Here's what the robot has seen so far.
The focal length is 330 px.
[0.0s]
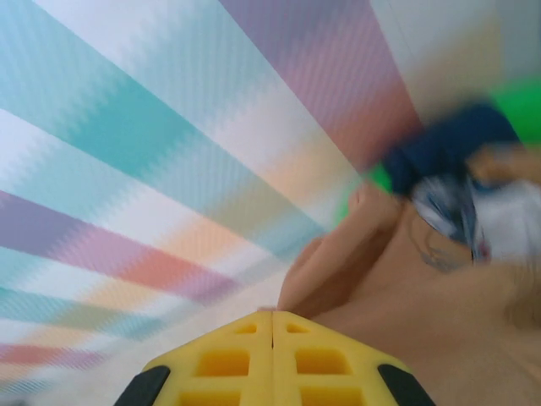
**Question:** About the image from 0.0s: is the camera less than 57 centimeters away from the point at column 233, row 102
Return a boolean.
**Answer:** True

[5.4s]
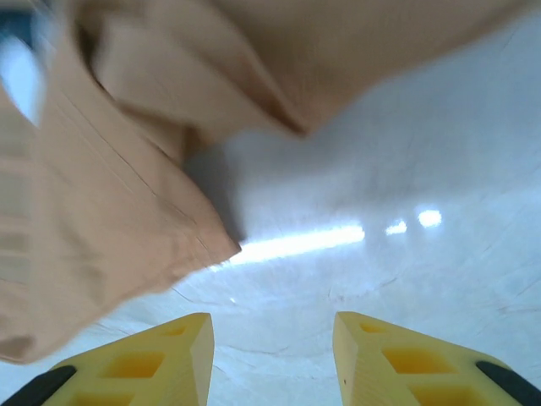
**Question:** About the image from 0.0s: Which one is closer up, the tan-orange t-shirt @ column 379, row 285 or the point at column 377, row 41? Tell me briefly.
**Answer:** The tan-orange t-shirt @ column 379, row 285, it seems.

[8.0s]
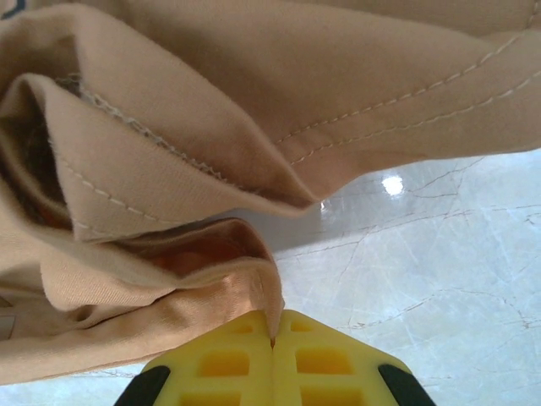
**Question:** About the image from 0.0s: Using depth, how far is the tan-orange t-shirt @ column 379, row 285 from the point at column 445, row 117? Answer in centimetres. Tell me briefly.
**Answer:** Somewhere around 21 centimeters.

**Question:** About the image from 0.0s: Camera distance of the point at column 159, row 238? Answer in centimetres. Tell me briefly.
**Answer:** Somewhere near 42 centimeters.

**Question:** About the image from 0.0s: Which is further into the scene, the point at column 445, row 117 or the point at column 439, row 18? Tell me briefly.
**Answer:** It's the point at column 445, row 117.

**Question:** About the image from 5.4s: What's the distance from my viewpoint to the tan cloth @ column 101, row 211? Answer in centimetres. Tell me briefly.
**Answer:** Somewhere near 12 centimeters.

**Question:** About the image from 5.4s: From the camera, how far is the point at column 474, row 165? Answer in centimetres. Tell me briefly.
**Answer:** 11 centimeters.

